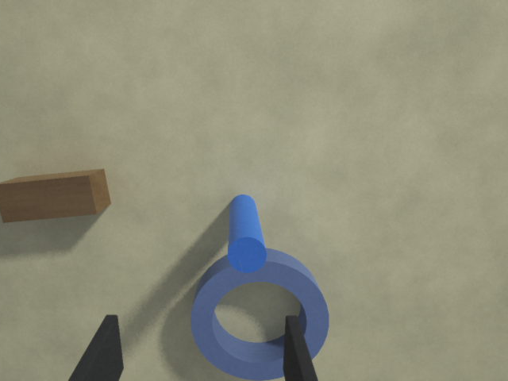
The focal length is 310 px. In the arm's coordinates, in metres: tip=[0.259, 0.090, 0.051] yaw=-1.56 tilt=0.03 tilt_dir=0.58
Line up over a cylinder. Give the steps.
Cylinder: pixel (245, 236)
Spot straight below the gripper: (220, 210)
Offset right in the image ~ 0.017 m
Offset up in the image ~ 0.014 m (measured in the arm's xy plane; from this camera angle, the point appears below the landing spot)
Image right, in the arm's axes = (cos(yaw), sin(yaw)) = (cos(-1.56), sin(-1.56)) = (0.011, -1.000)
Image up, in the arm's axes = (-sin(yaw), cos(yaw)) = (1.000, 0.011)
Move = offset right * image right + offset up * image up = 0.017 * (0.011, -1.000) + 0.014 * (1.000, 0.011) = (0.014, -0.017) m
New position = tip + move = (0.259, 0.090) + (0.014, -0.017) = (0.273, 0.073) m
Length of the move = sqrt(0.014**2 + (-0.017)**2) = 0.022 m
Already lined up (within 0.02 m)? 0.022 >= 0.02, so no
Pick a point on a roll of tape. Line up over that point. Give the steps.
Roll of tape: pixel (254, 353)
Spot straight below the gripper: (220, 210)
Offset right in the image ~ 0.029 m
Offset up in the image ~ -0.125 m
Image right, in the arm's axes = (cos(yaw), sin(yaw)) = (cos(-1.56), sin(-1.56)) = (0.011, -1.000)
Image up, in the arm's axes = (-sin(yaw), cos(yaw)) = (1.000, 0.011)
Move = offset right * image right + offset up * image up = 0.029 * (0.011, -1.000) + (-0.125) * (1.000, 0.011) = (-0.125, -0.030) m
New position = tip + move = (0.259, 0.090) + (-0.125, -0.030) = (0.134, 0.060) m
Length of the move = sqrt((-0.125)**2 + (-0.030)**2) = 0.129 m
Already lined up (within 0.02 m)? 0.129 >= 0.02, so no
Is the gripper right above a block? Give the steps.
Block: pixel (52, 195)
Spot straight below the gripper: (220, 210)
Offset right in the image ~ -0.121 m
Offset up in the image ~ 0.020 m
Image right, in the arm's axes = (cos(yaw), sin(yaw)) = (cos(-1.56), sin(-1.56)) = (0.011, -1.000)
Image up, in the arm's axes = (-sin(yaw), cos(yaw)) = (1.000, 0.011)
Move = offset right * image right + offset up * image up = -0.121 * (0.011, -1.000) + 0.020 * (1.000, 0.011) = (0.019, 0.121) m
New position = tip + move = (0.259, 0.090) + (0.019, 0.121) = (0.278, 0.211) m
Length of the move = sqrt(0.019**2 + 0.121**2) = 0.122 m
Lined up (within 0.02 m)? 0.122 >= 0.02, so no
